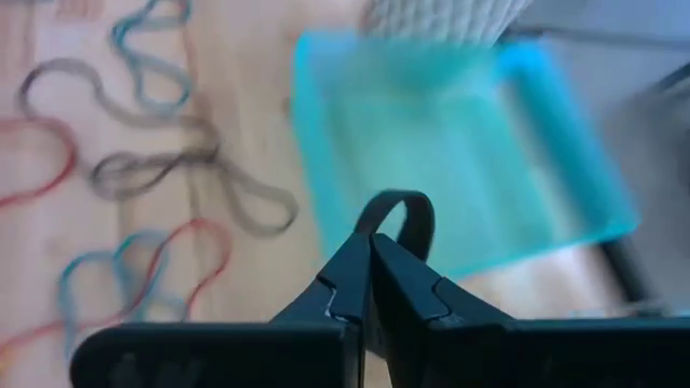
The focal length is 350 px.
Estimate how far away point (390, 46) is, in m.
0.28
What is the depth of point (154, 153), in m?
0.24
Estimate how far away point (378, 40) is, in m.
0.27
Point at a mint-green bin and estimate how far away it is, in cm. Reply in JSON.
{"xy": [449, 122], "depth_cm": 34.8}
